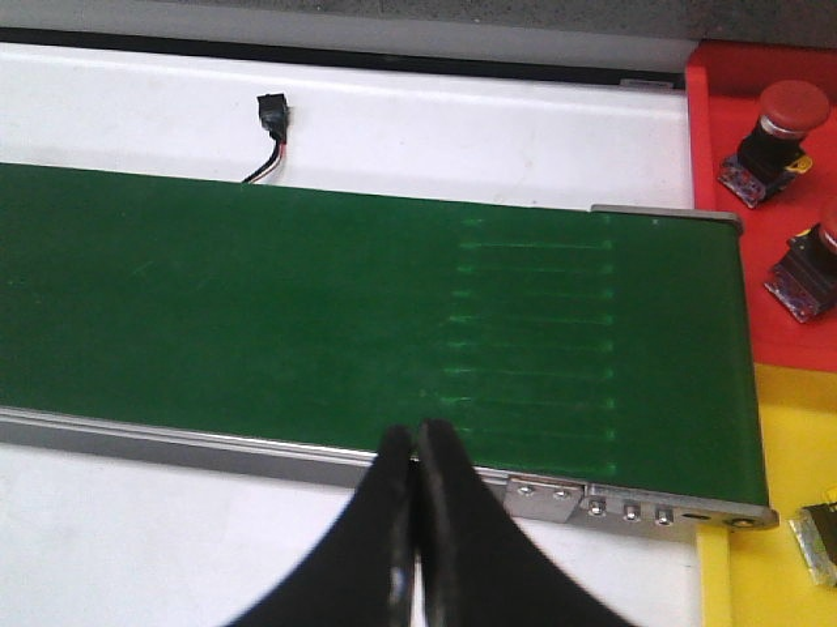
> In the camera frame (x right, y down, z forward), what are the coordinates of the red button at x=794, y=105 if the origin is placed at the point where the gripper's fingertips meet? Use centimetres.
(21.1, -14.1, 25.0)
> In the camera's frame, with x right, y down, z forward, what is the (x, y, z) position of the small black connector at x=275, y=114 in centimetres?
(-10.3, -13.6, 47.8)
